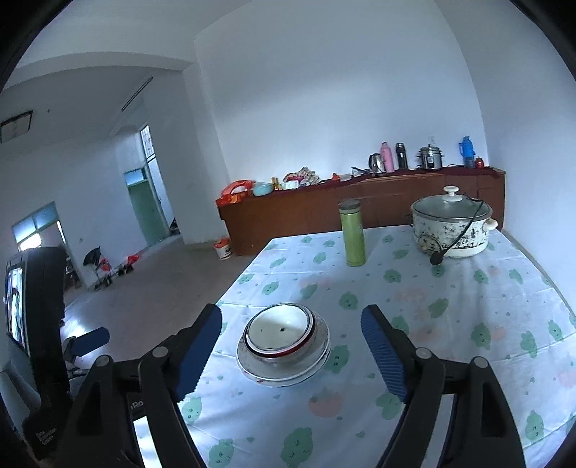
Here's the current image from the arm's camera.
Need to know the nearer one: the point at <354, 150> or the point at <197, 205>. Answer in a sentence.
The nearer one is the point at <354, 150>.
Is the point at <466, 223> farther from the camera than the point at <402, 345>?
yes
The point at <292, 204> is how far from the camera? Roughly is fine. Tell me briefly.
Somewhere near 2.54 m.
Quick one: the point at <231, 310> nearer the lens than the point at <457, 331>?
no
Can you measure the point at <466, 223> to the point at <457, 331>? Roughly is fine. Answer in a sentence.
That's roughly 0.30 m.
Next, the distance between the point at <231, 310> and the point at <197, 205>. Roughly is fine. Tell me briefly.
Close to 3.44 m.
